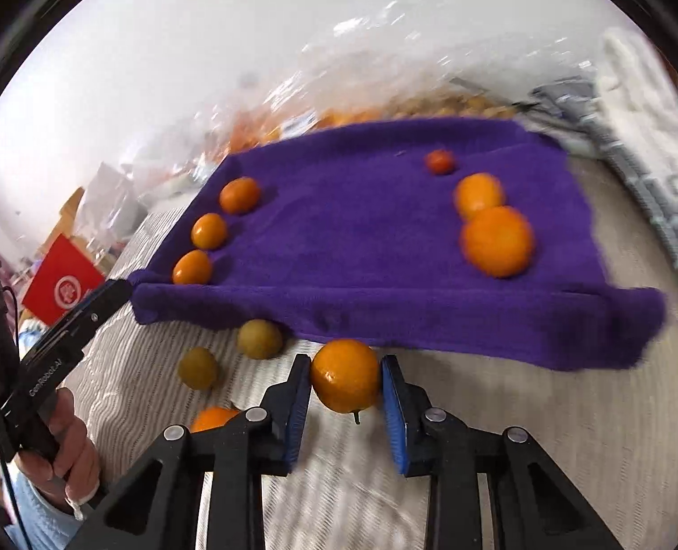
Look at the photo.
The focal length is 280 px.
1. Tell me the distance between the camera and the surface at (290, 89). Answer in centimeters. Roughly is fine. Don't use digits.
Thirty-two centimetres.
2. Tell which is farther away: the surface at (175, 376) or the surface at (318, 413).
The surface at (175, 376).
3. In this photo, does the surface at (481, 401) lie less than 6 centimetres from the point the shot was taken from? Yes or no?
No.
